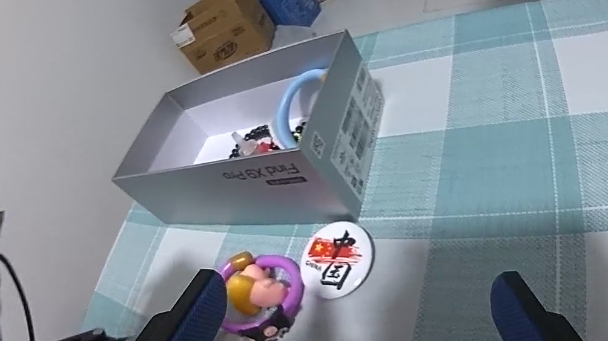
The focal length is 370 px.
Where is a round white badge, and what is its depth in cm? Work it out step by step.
Position in the image: (338, 255)
Edge pixels: (324, 297), (349, 222)
Span in pixels = √((349 - 324)² + (297 - 222)²) = 79 px
Actual span ≈ 4.1 cm
Distance from the camera = focal length × actual span / span in pixels = 370 × 4.1 / 79 = 19.2 cm
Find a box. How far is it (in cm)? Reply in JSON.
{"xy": [271, 187], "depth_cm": 18.9}
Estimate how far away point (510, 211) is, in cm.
16.7
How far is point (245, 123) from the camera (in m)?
0.30
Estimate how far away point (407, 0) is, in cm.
120.8
